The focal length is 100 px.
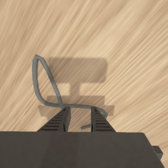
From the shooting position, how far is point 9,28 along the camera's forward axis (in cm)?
11.1

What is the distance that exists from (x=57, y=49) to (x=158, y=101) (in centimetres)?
17.2

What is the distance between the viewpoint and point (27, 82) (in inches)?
5.55

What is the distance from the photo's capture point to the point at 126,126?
0.590ft

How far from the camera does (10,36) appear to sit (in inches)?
4.51

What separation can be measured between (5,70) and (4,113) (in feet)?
0.256

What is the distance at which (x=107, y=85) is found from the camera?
140mm

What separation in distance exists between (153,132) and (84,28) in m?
0.228

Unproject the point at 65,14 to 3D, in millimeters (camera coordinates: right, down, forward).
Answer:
(-19, -72, 103)

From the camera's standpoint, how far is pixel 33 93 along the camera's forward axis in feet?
0.488

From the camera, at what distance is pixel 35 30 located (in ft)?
0.363

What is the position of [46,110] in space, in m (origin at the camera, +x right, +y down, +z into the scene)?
(-0.060, 0.043, 0.164)

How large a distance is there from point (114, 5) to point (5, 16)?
11.3 cm

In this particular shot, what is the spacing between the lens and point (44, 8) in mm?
101

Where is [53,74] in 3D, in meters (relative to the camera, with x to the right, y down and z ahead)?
(-0.041, -0.013, 0.134)

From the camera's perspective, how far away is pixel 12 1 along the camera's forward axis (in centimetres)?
10.0
